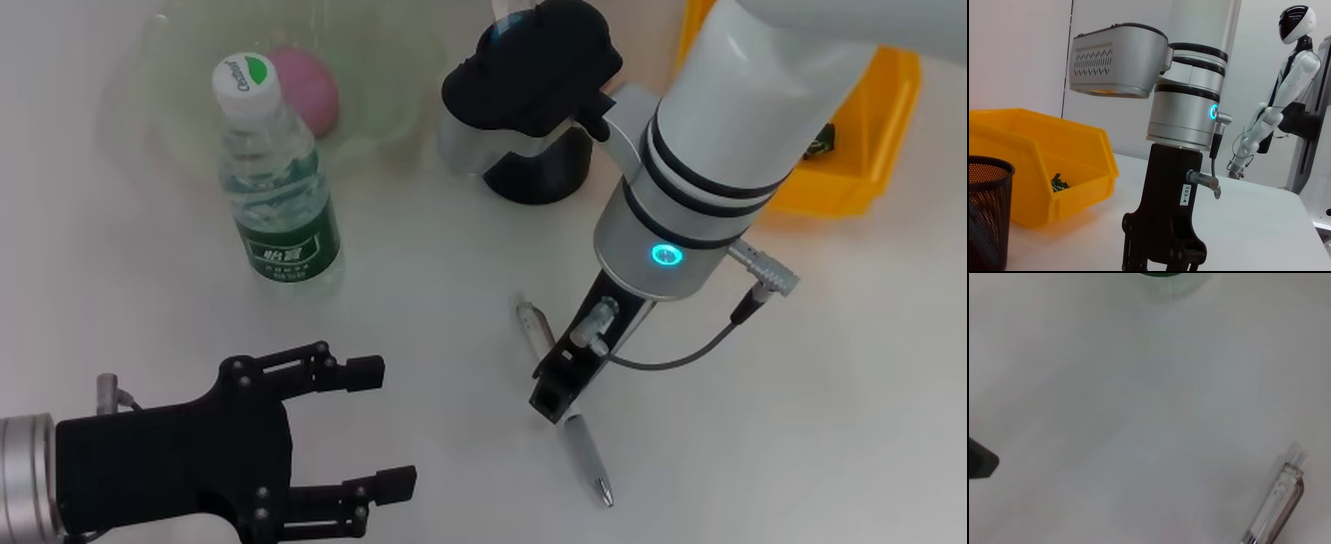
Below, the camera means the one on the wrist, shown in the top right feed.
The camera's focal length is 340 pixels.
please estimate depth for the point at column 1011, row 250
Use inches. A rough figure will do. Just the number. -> 15
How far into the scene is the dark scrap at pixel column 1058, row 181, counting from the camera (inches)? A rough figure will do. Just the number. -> 21
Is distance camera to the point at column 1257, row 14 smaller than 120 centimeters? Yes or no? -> no
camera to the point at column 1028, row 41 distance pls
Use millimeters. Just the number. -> 709
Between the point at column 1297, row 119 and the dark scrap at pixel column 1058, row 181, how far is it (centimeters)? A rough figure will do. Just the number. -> 180
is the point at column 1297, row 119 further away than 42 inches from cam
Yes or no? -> yes
